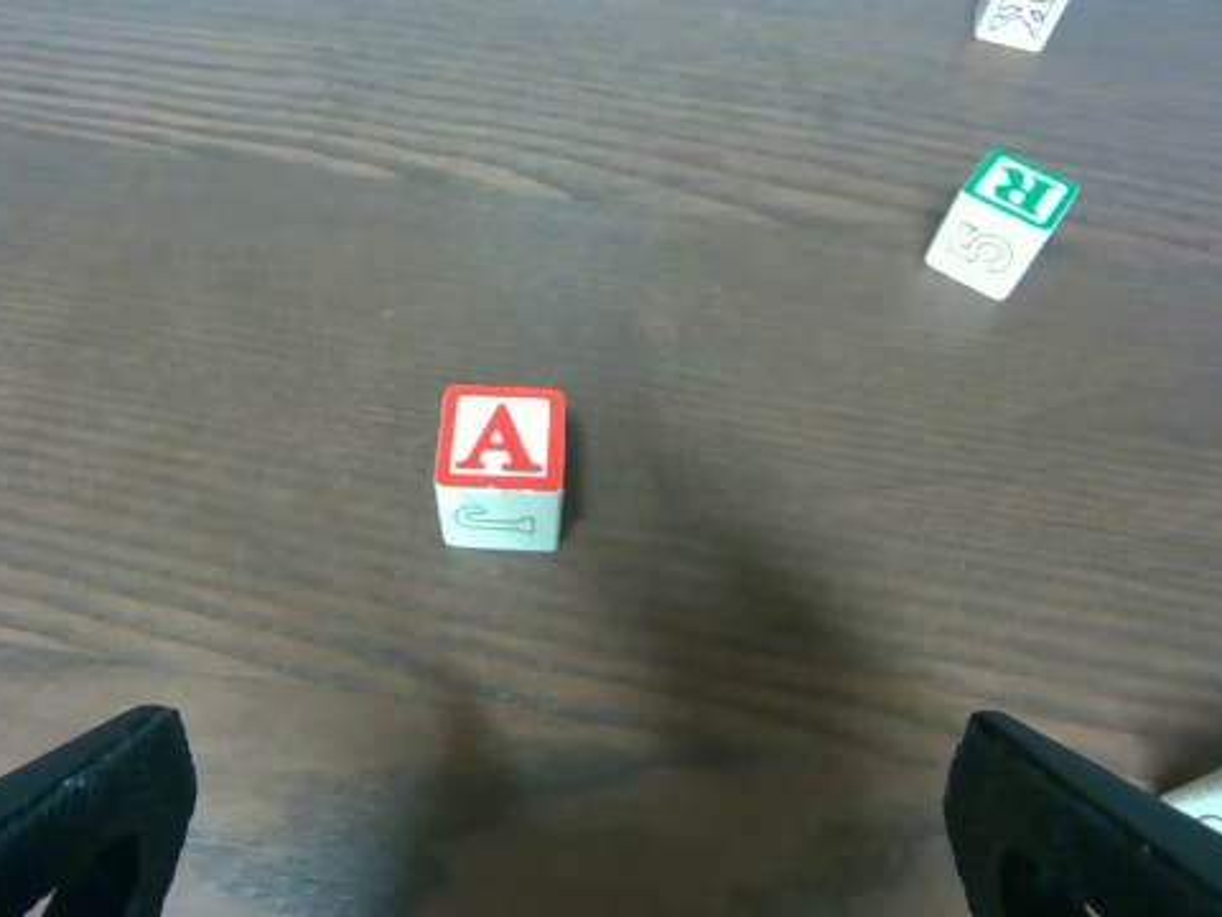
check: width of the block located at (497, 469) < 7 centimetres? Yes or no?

yes

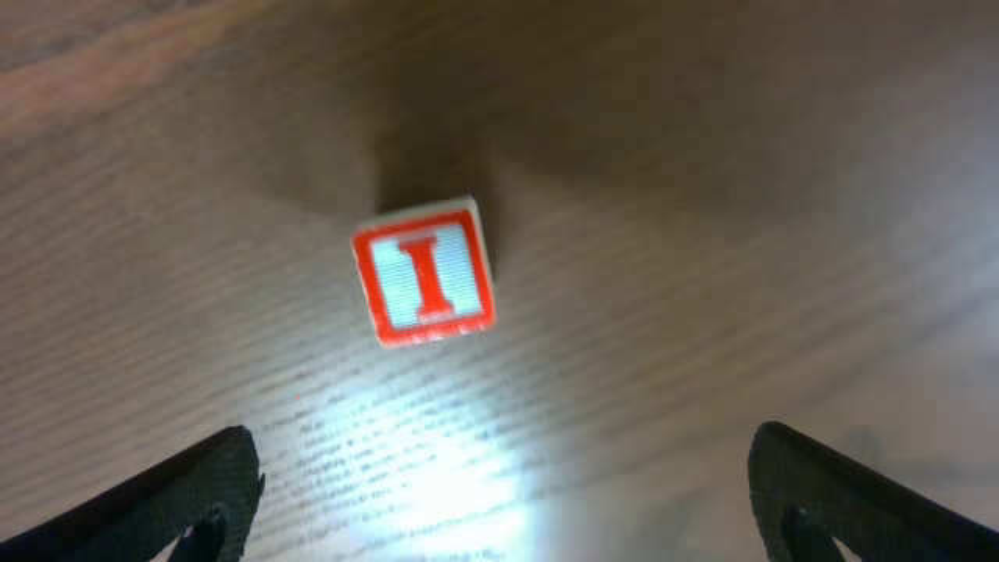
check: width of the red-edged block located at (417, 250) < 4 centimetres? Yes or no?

yes

